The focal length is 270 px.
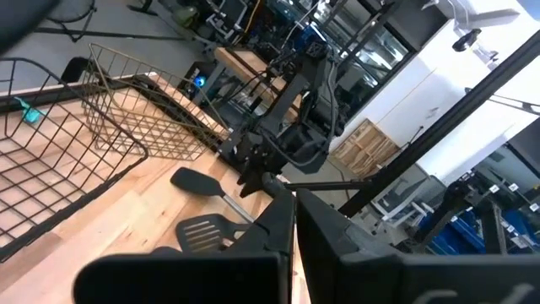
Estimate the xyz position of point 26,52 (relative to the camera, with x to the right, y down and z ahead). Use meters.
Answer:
(-1.751, -0.727, 1.932)

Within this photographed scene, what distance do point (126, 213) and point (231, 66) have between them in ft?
5.561

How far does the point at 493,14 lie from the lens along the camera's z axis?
3.388 metres

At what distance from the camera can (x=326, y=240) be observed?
0.067m

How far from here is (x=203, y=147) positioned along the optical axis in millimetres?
795

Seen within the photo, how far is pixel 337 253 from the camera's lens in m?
0.060

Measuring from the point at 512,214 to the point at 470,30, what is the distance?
2.880 m

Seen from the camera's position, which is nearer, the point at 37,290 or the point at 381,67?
the point at 37,290

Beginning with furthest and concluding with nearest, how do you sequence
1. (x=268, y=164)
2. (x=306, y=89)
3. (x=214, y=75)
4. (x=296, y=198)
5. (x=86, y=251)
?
(x=214, y=75) → (x=306, y=89) → (x=268, y=164) → (x=86, y=251) → (x=296, y=198)

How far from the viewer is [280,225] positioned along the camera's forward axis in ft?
0.238

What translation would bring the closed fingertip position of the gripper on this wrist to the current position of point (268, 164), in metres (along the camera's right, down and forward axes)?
(-0.017, 0.002, 0.497)

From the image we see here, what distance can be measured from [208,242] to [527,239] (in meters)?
5.432

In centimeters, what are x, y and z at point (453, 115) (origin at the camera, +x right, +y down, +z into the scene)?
(46.7, -10.1, 69.5)

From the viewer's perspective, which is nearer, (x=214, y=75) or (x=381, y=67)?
(x=214, y=75)

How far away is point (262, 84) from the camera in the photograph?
79.59 inches

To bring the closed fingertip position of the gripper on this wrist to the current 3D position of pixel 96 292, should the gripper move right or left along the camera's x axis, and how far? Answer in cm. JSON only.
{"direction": "left", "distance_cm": 3.4}

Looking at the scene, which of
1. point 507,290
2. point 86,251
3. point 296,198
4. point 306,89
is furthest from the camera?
point 306,89

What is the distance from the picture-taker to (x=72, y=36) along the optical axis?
8.106 feet

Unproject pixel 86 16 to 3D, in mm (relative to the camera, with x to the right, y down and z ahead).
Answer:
(-1764, -1315, 2572)

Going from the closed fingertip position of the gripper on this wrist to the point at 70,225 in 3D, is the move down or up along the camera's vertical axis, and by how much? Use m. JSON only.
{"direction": "down", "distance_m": 0.082}

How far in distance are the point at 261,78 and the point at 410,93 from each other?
3.500 metres

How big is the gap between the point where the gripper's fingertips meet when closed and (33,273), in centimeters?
37.6

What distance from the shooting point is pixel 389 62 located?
456.2 centimetres

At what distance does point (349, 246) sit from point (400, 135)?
17.239 ft

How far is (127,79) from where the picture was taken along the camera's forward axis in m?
0.743

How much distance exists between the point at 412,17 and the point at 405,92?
1.178m
